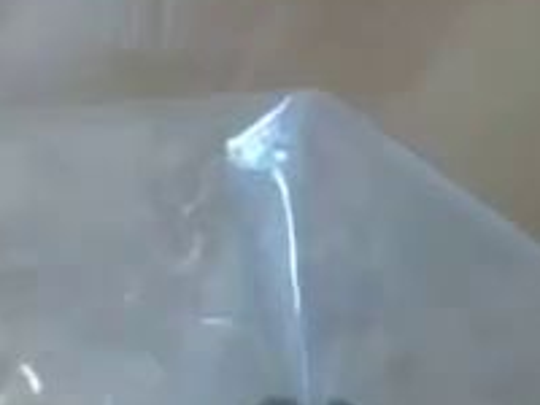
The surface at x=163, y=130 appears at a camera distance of 5 in.
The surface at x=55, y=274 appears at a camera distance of 5 in.
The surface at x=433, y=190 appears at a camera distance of 5 in.
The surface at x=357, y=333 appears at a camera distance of 5 in.
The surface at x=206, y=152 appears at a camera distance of 5 in.
